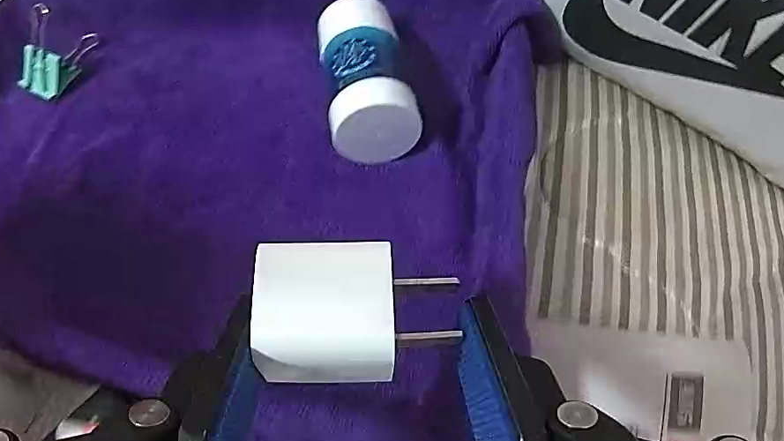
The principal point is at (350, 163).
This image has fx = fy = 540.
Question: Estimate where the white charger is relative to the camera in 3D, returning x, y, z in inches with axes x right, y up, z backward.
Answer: [-0.3, -1.1, -4.1]

